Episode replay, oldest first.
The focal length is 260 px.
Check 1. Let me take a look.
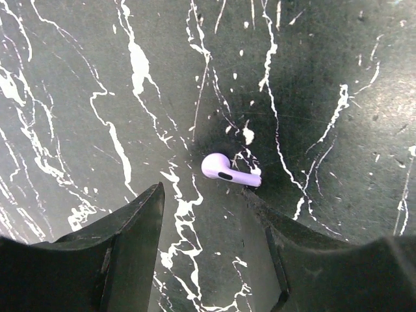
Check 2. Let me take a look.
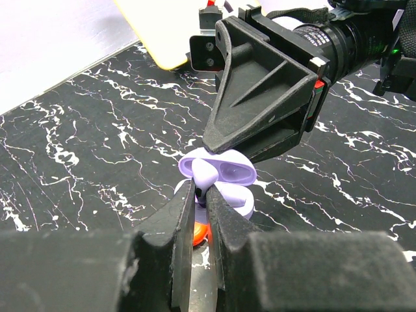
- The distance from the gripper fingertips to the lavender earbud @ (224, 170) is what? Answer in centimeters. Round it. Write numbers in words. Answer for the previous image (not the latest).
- Two centimetres.
